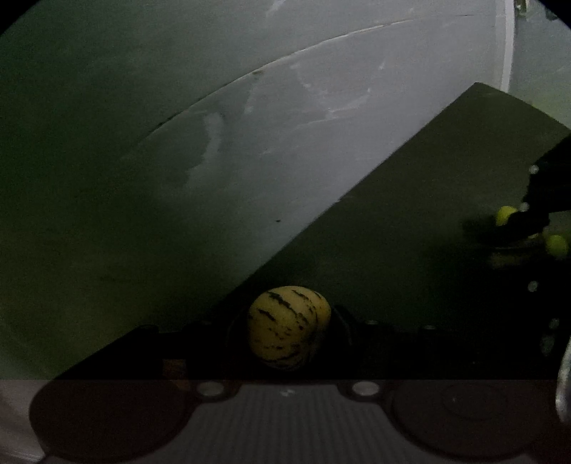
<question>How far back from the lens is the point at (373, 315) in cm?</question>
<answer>17.2 cm</answer>
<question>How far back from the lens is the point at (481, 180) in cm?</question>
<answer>19.7 cm</answer>
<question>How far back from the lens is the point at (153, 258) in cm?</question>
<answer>15.1 cm</answer>
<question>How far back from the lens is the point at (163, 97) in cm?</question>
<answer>10.3 cm</answer>
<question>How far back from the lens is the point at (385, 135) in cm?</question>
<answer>22.8 cm</answer>
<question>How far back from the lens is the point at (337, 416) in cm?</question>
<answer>4.9 cm</answer>
